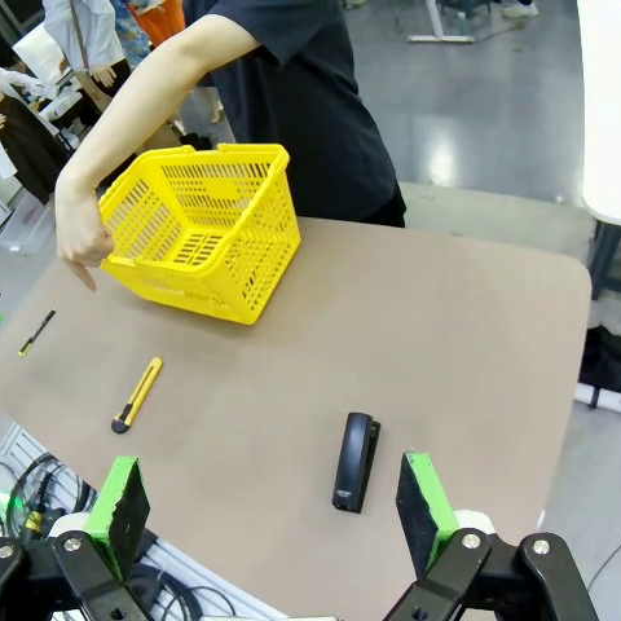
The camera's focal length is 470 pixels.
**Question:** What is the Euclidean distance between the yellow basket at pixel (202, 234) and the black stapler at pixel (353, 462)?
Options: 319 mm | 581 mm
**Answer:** 581 mm

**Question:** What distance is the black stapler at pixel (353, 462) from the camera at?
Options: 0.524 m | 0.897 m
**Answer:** 0.524 m

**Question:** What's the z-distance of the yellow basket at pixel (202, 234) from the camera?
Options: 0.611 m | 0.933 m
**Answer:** 0.933 m

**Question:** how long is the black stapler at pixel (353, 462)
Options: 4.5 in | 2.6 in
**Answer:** 4.5 in

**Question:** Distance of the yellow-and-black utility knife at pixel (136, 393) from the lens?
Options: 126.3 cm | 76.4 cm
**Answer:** 76.4 cm

